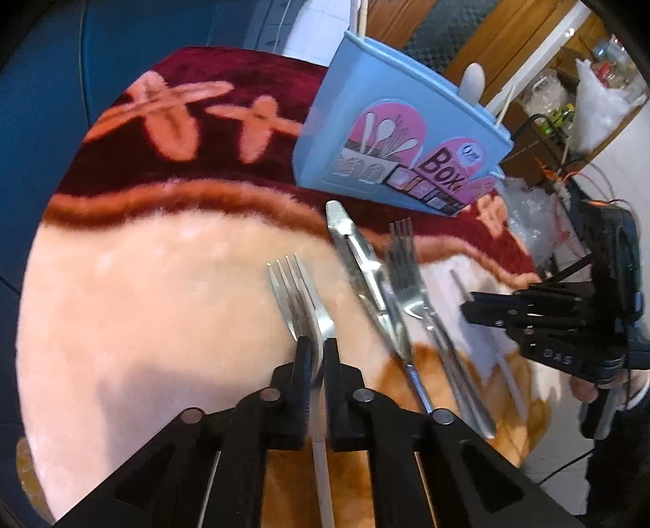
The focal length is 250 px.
> More than 20 centimeters between the camera and the spot at pixel (134,304)? (yes/no)
no
> depth of the spot at pixel (477,112)
I'd estimate 12.6 centimeters.
> Need to know if the spot at pixel (259,321) is further from the camera than the spot at pixel (299,227). (yes/no)
no
> How far is the spot at pixel (381,412) from where the picture was taken?
That's 6.8 centimeters.
> I want to know how far the spot at pixel (351,169) is from the camera.
Its depth is about 17.2 centimeters.
> camera to the spot at pixel (349,401) distance pls
Roughly 7.5 centimeters.
> need distance the spot at pixel (477,112) to the spot at pixel (381,412)
Somewhere around 18.1 centimeters.
